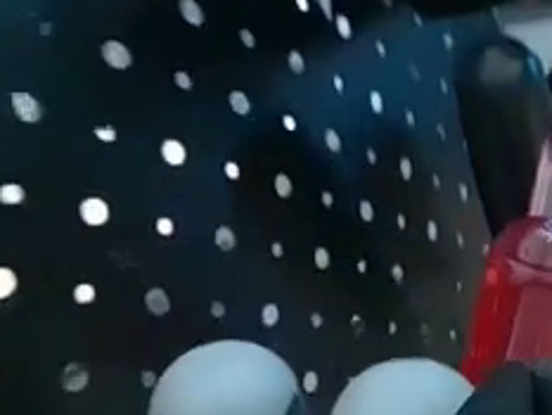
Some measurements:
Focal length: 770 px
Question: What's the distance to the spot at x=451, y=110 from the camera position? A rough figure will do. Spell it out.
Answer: twenty-eight centimetres

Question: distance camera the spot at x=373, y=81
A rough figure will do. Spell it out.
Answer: twenty-five centimetres

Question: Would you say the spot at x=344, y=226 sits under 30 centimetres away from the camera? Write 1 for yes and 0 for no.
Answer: 1

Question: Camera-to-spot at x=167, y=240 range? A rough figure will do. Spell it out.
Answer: twenty centimetres

